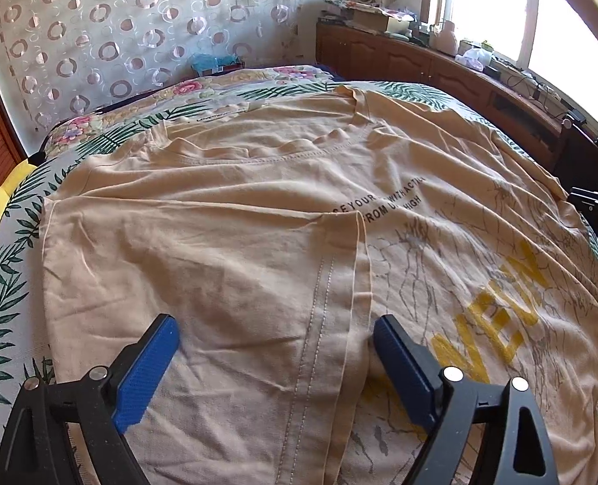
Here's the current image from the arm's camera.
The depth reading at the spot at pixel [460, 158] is 8 inches.
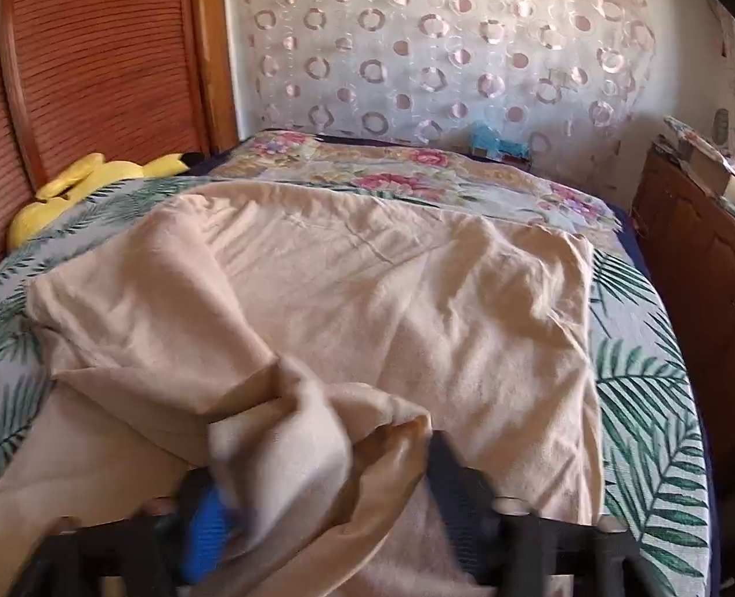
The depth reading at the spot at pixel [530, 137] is 63 inches.
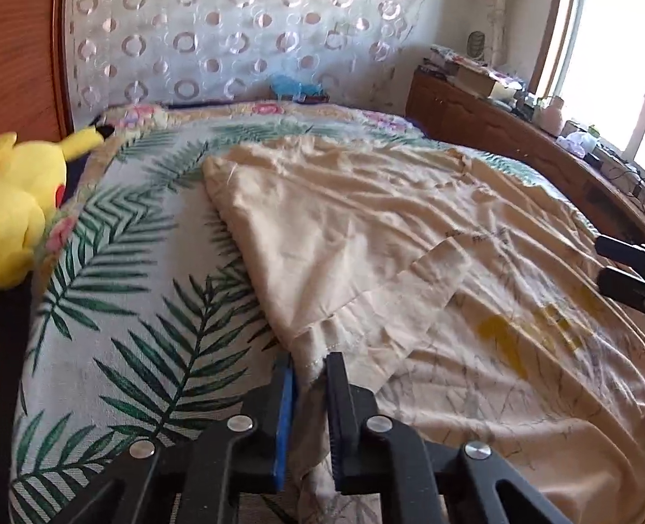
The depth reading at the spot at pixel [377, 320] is 6 inches.
